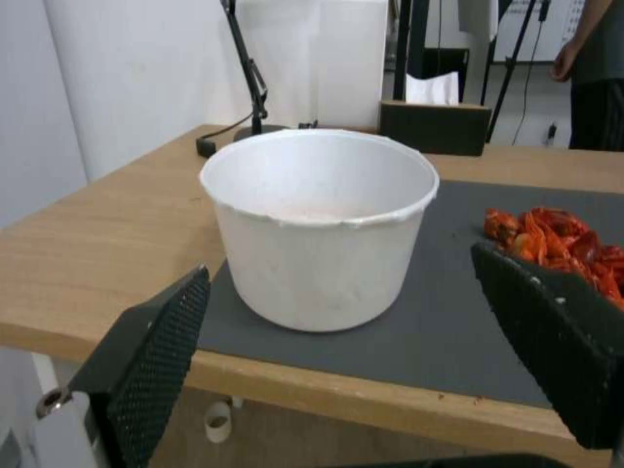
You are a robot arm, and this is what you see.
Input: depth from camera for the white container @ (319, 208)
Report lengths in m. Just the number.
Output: 0.450
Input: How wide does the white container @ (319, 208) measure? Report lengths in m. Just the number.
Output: 0.173
